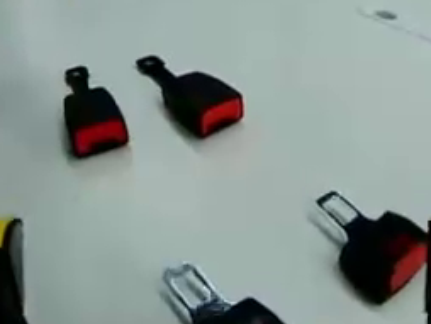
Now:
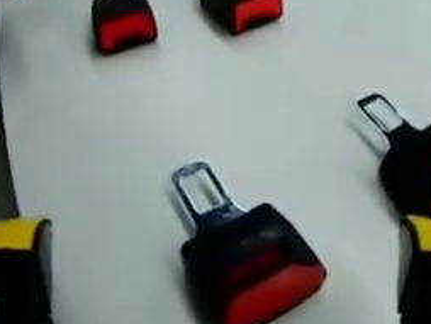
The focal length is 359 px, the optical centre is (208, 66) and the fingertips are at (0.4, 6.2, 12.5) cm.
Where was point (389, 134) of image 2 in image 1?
[346, 227]
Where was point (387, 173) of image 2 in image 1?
[347, 261]
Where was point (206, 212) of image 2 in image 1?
[198, 307]
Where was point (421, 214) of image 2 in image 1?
[378, 292]
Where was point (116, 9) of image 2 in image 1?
[87, 112]
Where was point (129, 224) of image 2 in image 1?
[131, 321]
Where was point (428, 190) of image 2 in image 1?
[383, 272]
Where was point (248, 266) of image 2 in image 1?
out of view
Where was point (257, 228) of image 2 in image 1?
[246, 317]
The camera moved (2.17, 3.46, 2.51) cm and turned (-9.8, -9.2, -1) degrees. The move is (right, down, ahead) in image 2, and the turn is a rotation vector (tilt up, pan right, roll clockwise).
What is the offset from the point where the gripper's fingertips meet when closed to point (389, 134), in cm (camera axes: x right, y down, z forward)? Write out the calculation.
Same point in image 1: (346, 227)
Lens distortion: too large to triangulate
Depth by eye ~ 17.7 cm
Right of the camera ~ 10.0 cm
Down from the camera ~ 3.7 cm
Offset = (right, down, depth) - fingertips = (10.0, 3.7, 17.7) - (0.4, 6.2, 12.5) = (9.6, -2.5, 5.2) cm
Between the fingers? no
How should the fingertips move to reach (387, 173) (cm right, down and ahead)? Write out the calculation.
Same point in image 1: (347, 261)
Lens distortion: too large to triangulate
Depth by eye ~ 16.1 cm
Right of the camera ~ 9.1 cm
Down from the camera ~ 5.5 cm
Offset = (right, down, depth) - fingertips = (9.1, 5.5, 16.1) - (0.4, 6.2, 12.5) = (8.7, -0.7, 3.6) cm
Between the fingers? no
